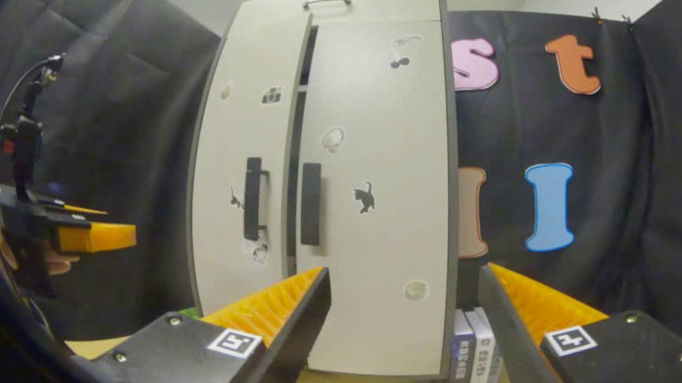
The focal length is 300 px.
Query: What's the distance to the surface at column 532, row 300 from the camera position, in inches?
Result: 3.8 inches
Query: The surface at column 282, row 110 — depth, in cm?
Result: 50.8 centimeters
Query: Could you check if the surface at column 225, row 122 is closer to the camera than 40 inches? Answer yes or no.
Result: yes
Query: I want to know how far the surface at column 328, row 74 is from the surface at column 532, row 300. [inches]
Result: 20.7 inches
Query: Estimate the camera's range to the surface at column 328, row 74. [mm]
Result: 510 millimeters
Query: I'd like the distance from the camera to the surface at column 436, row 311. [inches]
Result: 17.5 inches
